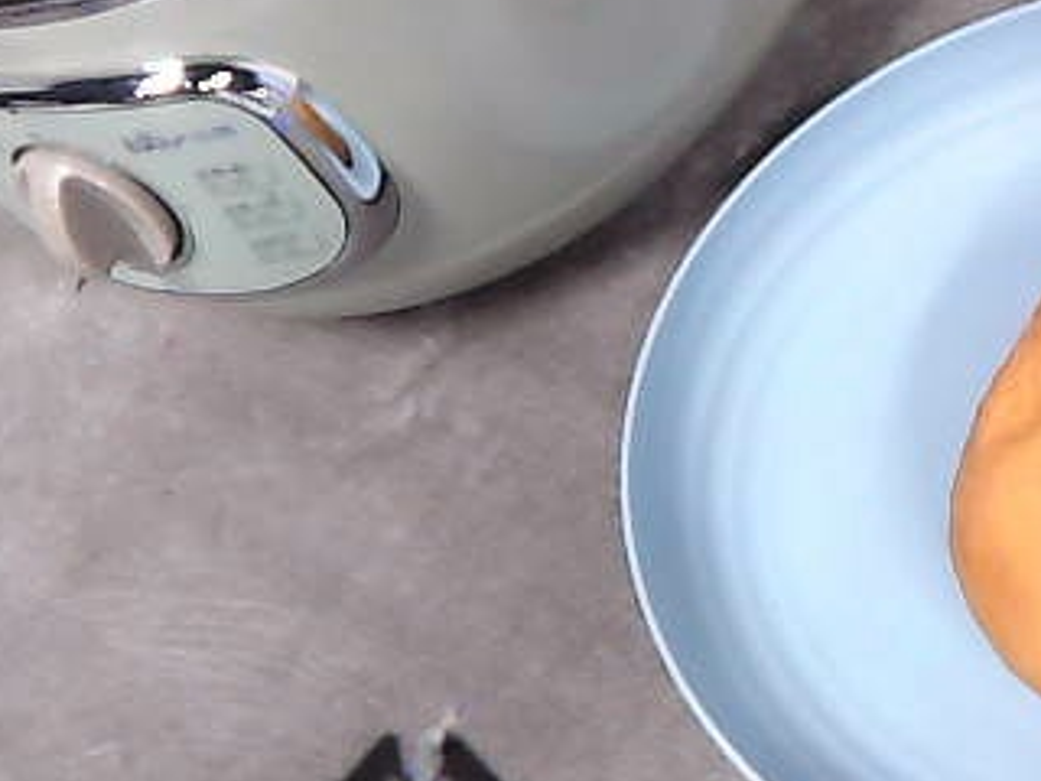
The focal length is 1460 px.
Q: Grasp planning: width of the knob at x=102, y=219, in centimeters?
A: approx. 3.7cm
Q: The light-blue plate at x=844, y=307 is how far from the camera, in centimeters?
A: approx. 33.0cm
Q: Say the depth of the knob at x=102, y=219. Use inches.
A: approx. 12.6in
